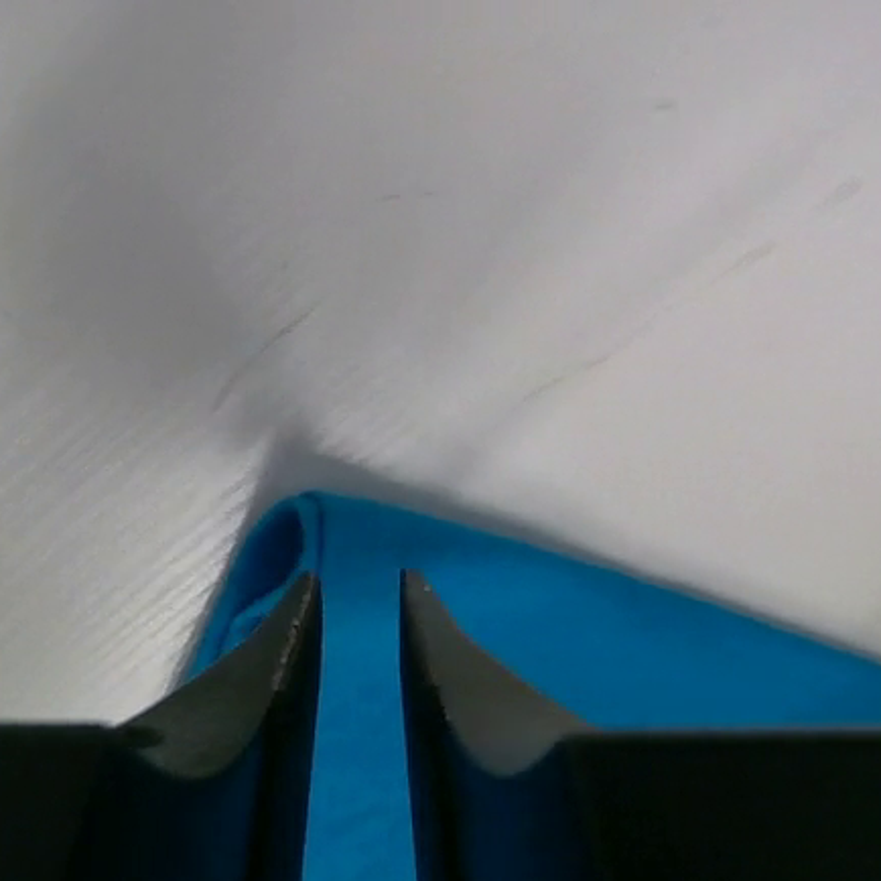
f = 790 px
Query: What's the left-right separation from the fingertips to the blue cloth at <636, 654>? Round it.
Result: Right 7 centimetres
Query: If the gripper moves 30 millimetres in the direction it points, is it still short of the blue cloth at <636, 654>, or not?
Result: No
